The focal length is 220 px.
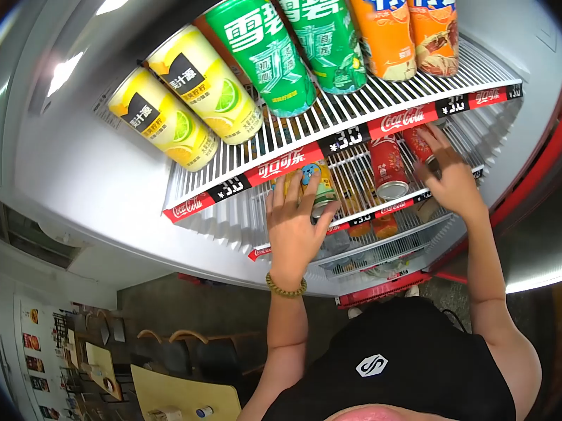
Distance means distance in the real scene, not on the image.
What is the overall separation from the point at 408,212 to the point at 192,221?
1.792 feet

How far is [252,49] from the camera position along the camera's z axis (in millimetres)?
144

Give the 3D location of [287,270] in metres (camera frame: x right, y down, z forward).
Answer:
(0.010, 0.093, 0.326)

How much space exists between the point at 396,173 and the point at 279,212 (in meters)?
0.20

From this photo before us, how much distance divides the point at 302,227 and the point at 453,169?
0.27 m

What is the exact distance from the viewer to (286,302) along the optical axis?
34.7 cm

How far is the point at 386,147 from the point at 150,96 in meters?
0.35

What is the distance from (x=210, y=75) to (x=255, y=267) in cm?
35.9

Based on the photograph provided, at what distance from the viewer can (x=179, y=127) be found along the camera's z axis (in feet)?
0.65

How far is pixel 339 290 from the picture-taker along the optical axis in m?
1.14

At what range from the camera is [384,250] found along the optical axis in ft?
3.02

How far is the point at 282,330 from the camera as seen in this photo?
365 millimetres

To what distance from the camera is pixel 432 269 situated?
0.92 metres

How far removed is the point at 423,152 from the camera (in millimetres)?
300

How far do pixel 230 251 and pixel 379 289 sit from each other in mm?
1028

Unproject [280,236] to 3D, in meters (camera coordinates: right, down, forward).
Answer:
(-0.001, 0.040, 0.331)

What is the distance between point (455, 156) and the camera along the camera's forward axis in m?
0.26

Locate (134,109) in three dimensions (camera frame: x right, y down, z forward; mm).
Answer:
(-140, -97, 154)
